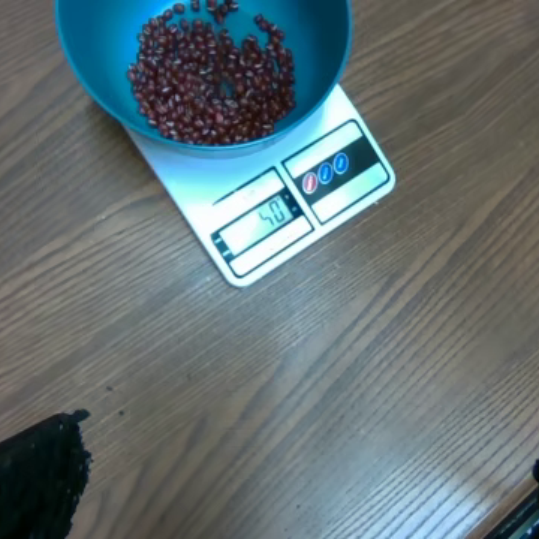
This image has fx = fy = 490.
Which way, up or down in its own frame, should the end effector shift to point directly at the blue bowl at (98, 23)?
Up

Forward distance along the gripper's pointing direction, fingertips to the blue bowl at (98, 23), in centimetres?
About 26.5 centimetres

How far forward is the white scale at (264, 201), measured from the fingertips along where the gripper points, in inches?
About 10.7 inches

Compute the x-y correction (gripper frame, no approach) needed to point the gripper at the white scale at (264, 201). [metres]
Left: 0.043 metres, down: 0.039 metres

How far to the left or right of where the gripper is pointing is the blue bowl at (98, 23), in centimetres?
Left: 14.0 centimetres

